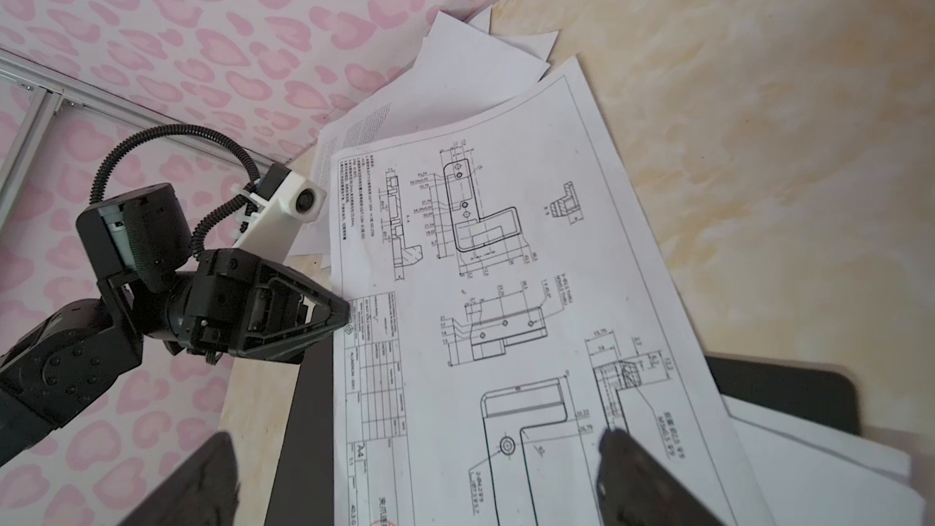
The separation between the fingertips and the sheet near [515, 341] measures 172 millimeters.
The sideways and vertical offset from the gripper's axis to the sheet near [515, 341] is 63 millimeters to the right and 90 millimeters down.
